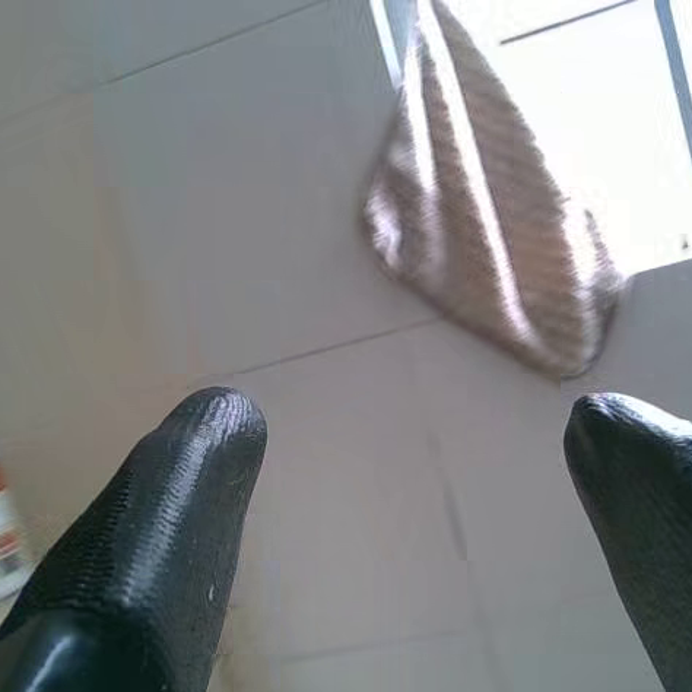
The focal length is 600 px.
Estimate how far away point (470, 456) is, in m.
0.464
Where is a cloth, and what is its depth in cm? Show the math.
Pixel: (469, 218)
Edge pixels: (400, 106), (574, 374)
Apparent span = sqrt((574 - 400)**2 + (374 - 106)**2) = 320 px
True span ~ 23.2 cm
Distance from the camera = focal length * true span / apparent span = 600 * 23.2 / 320 = 43.5 cm
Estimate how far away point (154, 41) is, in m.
0.456
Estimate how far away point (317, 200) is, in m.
0.448
